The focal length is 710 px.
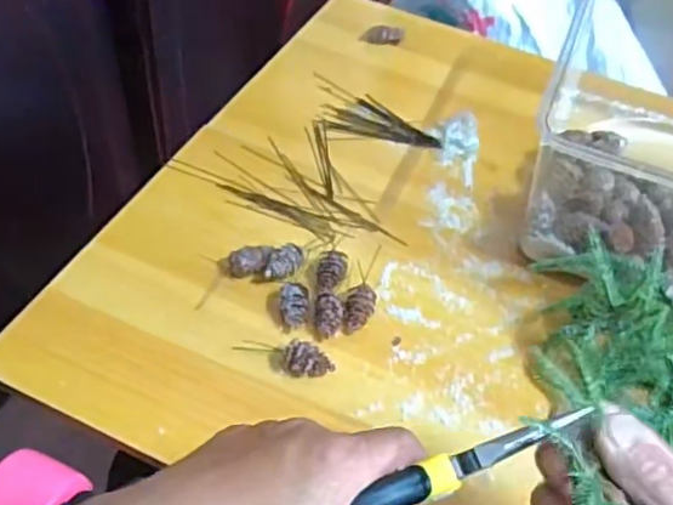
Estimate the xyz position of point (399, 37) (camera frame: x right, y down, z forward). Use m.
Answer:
(0.068, -0.233, 0.763)

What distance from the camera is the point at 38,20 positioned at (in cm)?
74.6

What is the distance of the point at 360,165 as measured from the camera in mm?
633

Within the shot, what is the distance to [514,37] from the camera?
0.916 m

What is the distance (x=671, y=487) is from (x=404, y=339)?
235mm

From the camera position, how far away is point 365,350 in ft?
1.664

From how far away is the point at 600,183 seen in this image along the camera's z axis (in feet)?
1.829

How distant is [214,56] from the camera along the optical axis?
1.059 m

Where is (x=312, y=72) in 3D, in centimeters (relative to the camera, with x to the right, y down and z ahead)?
(-2.5, -18.4, 72.0)

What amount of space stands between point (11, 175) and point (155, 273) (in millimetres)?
379

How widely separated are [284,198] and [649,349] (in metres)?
0.305

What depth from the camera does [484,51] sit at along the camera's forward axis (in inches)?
30.04

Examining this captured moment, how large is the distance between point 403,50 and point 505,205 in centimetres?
23.9

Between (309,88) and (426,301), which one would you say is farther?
(309,88)

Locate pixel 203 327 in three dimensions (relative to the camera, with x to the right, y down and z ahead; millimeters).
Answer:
(-96, 54, 508)

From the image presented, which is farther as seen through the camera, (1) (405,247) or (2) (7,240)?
(2) (7,240)

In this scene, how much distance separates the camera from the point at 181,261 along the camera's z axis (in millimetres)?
543

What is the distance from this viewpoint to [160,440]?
0.450 meters

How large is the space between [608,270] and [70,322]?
0.372 meters

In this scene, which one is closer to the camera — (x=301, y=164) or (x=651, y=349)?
(x=651, y=349)

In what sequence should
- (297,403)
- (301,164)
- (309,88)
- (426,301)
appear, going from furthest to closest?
(309,88) > (301,164) > (426,301) > (297,403)

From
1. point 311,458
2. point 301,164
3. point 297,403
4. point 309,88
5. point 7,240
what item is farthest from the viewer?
point 7,240
